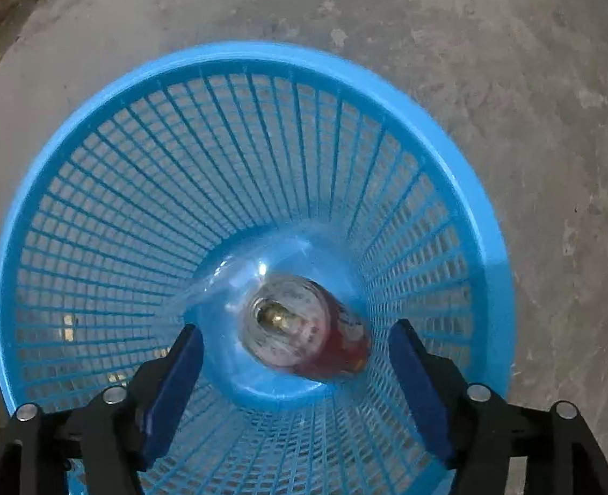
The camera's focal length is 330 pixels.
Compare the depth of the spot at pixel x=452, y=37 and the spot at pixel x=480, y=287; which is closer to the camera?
The spot at pixel x=480, y=287

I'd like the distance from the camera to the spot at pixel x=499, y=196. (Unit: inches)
Approximately 12.4 inches

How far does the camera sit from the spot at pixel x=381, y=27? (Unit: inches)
Approximately 14.8 inches

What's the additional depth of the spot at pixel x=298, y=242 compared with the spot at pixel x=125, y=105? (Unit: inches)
Approximately 6.2 inches

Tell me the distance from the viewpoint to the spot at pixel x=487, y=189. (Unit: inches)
Approximately 12.5 inches

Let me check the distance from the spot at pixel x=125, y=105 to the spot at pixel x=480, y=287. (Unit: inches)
Approximately 7.3 inches

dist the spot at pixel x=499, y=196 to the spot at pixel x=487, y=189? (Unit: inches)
Approximately 0.6 inches

